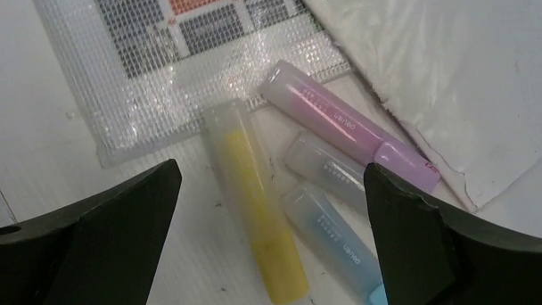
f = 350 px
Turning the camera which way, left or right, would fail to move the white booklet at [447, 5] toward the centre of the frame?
left
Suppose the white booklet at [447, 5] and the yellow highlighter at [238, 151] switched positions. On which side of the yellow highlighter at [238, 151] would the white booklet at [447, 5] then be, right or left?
left
